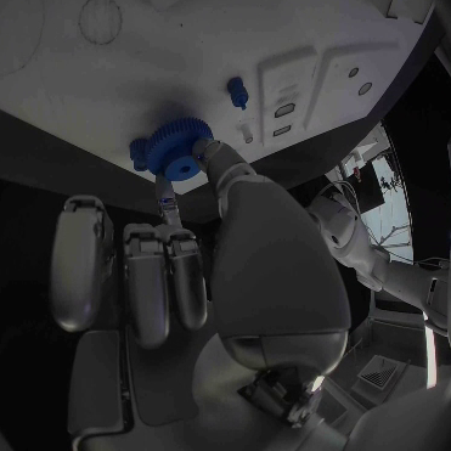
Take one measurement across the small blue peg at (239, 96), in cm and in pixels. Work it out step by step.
True size ≈ 2.3 cm
Opposite edges: (231, 78), (244, 108)
Apparent size = √((244 − 231)² + (108 − 78)²) = 33 px
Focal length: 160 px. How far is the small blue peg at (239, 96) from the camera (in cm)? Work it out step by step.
Distance = focal length × true size ÷ apparent size = 160 × 2.3 ÷ 33 = 11.2 cm
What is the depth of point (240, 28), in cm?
7.7
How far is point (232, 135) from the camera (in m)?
0.185
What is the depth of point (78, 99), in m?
0.080
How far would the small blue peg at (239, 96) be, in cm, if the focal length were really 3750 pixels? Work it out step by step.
Distance = focal length × true size ÷ apparent size = 3750 × 2.3 ÷ 33 = 261.4 cm
